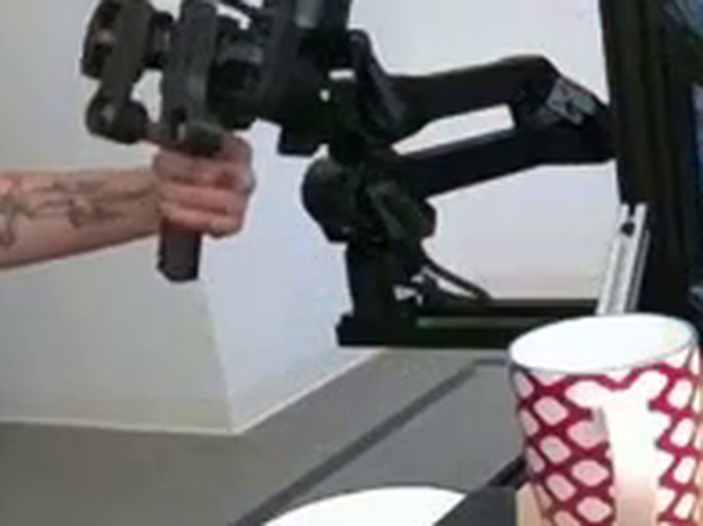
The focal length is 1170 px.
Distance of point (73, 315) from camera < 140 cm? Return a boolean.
false
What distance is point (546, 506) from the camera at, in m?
~0.506 m
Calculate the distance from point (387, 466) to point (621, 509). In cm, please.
~256.3 cm
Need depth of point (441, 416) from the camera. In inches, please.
~129.9 in
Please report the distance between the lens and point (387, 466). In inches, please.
~118.1 in
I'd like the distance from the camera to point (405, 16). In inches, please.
~147.6 in
